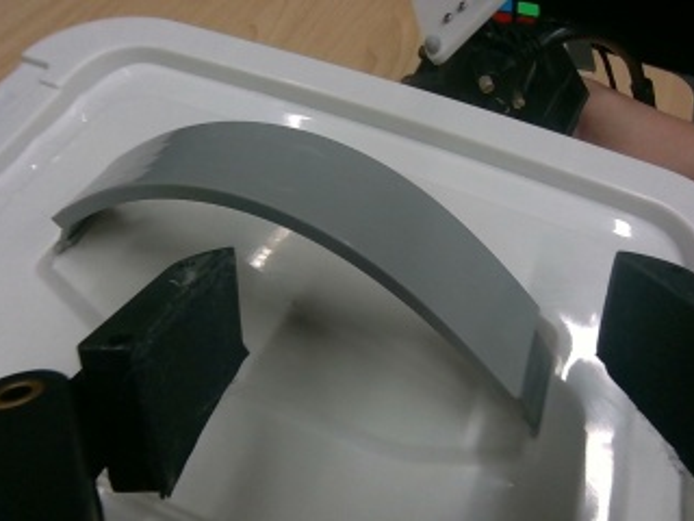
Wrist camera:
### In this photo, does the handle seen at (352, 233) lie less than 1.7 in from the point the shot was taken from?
No

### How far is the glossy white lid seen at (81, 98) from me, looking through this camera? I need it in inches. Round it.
Approximately 7 in

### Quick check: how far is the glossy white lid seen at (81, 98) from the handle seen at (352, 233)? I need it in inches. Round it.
Approximately 6 in

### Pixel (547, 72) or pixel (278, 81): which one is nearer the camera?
Pixel (278, 81)

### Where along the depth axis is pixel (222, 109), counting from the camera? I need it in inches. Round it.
Approximately 7 in

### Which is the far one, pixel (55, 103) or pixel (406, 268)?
Pixel (55, 103)

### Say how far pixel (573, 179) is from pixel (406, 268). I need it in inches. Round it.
Approximately 4 in

